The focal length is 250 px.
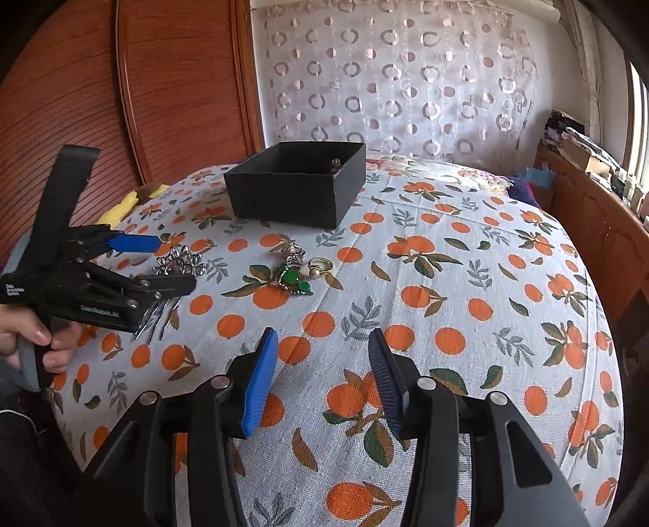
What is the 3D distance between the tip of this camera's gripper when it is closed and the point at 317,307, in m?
0.046

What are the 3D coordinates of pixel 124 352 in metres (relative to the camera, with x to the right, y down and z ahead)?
(-0.160, 0.064, 0.147)

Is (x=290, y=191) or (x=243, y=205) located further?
(x=243, y=205)

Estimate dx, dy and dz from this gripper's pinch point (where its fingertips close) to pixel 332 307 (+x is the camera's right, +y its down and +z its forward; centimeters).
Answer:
(0.5, -1.3, 4.3)

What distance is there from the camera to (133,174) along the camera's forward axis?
703mm

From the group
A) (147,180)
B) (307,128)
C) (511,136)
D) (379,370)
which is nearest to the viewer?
(379,370)

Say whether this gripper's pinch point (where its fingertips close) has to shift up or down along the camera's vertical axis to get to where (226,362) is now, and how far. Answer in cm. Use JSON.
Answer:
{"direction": "down", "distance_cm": 2.0}

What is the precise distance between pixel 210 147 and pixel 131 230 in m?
0.945

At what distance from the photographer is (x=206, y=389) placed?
6.7 cm

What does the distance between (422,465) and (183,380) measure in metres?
0.148

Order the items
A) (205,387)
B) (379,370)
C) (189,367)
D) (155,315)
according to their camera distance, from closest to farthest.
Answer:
(205,387), (379,370), (189,367), (155,315)

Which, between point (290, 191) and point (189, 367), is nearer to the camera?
point (189, 367)

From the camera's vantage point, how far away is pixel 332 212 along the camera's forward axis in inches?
8.95

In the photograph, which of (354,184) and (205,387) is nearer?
(205,387)

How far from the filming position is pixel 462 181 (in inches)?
39.00

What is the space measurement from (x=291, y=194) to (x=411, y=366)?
0.193 metres

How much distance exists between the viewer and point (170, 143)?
31.48 inches

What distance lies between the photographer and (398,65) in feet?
4.522

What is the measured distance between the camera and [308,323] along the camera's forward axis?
0.164 meters

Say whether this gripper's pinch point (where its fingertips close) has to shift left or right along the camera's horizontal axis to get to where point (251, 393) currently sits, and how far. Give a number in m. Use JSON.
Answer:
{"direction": "left", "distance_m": 0.024}

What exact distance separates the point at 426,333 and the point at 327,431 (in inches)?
3.44

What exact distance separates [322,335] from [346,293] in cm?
3.9

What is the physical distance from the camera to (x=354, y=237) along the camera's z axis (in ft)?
0.761

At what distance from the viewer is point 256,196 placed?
0.802 feet

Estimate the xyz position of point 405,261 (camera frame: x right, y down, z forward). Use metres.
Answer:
(0.068, -0.010, 0.202)

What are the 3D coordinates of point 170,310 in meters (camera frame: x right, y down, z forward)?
(-0.127, 0.031, 0.179)

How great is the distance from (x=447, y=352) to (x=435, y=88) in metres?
2.110
